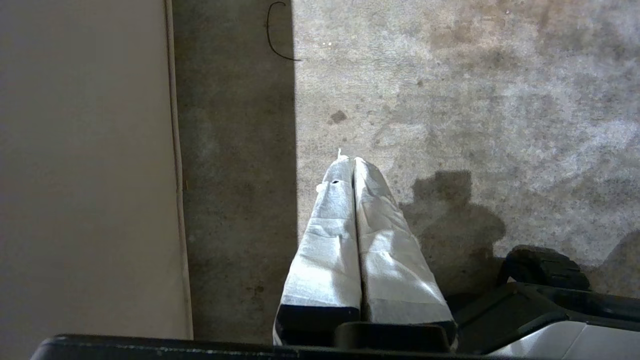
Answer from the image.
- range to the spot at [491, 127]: 51.6 cm
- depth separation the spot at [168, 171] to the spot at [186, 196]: 19.4 cm
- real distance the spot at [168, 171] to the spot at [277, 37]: 28.4 cm
